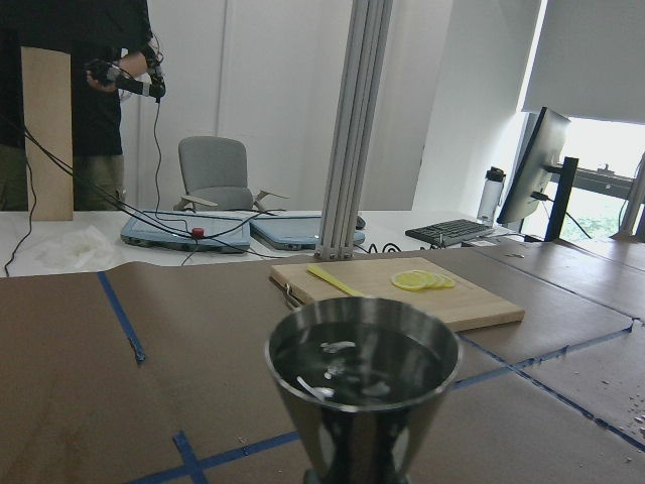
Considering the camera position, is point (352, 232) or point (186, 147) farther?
point (186, 147)

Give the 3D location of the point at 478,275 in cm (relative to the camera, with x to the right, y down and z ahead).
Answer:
(30.6, 6.1, 92.5)

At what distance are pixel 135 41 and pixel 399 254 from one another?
0.812 meters

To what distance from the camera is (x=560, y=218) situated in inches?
55.95

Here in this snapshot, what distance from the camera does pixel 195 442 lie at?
0.380m

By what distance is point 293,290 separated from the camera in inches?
26.68

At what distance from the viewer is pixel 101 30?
1084 mm

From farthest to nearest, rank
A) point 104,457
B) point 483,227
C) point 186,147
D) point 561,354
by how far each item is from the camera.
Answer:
point 186,147 → point 483,227 → point 561,354 → point 104,457

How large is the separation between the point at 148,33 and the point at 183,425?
3.539 ft

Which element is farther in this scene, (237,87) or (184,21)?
(237,87)

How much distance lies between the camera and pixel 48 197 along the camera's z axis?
1131 millimetres

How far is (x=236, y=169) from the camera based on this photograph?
2440 millimetres

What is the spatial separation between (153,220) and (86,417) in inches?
34.09

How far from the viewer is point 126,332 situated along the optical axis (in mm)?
523

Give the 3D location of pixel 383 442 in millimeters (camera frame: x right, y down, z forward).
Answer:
(23, 74, 175)

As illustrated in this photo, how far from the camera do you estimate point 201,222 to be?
122.8 cm

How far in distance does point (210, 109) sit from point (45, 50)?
1604 millimetres

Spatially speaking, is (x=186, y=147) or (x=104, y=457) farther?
(x=186, y=147)

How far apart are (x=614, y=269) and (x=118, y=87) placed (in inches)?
53.11

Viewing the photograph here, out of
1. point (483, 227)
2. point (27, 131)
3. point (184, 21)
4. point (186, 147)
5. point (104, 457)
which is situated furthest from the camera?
point (184, 21)

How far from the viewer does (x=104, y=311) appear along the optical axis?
561 mm

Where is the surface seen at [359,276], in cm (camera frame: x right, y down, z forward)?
(5.9, 5.2, 75.8)

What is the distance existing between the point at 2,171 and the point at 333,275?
1160 millimetres
